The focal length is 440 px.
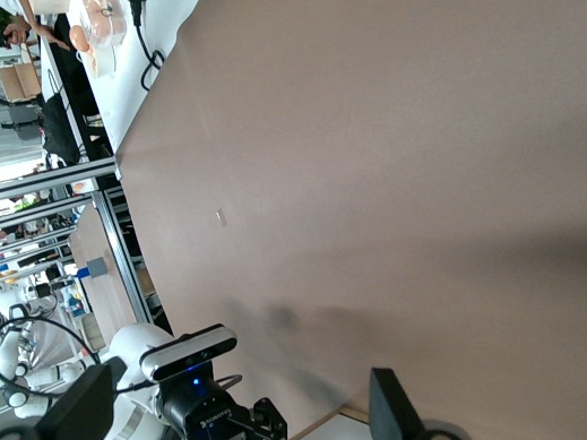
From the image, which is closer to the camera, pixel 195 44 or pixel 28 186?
pixel 195 44

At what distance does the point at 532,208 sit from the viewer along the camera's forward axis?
0.29 meters

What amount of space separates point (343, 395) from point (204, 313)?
0.49 meters

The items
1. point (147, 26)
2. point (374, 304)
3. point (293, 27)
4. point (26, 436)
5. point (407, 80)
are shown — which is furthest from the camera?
point (147, 26)

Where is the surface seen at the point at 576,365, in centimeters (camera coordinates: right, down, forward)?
(19.2, 9.9, 30.4)

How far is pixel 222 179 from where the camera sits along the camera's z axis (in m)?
0.69

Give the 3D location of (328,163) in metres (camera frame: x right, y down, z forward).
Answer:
(0.036, -0.059, 0.456)

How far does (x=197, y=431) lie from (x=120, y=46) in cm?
79.0

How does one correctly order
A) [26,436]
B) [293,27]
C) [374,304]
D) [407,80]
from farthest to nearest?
[374,304]
[293,27]
[407,80]
[26,436]

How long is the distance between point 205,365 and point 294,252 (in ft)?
0.61

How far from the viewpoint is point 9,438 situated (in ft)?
0.33

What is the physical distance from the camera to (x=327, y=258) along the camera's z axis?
1.682ft

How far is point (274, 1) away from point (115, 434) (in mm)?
565

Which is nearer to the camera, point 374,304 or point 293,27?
point 293,27

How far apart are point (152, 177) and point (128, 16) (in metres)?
0.34

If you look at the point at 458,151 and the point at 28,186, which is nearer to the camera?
the point at 458,151

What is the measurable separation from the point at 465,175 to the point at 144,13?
658 millimetres

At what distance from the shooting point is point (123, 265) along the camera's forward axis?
6.567ft

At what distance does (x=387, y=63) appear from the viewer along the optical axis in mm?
355

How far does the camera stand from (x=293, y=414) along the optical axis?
745 mm

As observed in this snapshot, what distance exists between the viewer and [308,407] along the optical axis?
2.258 feet

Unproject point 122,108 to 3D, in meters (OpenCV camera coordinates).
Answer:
(-0.417, -0.273, 1.046)

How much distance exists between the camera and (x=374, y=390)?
143 millimetres
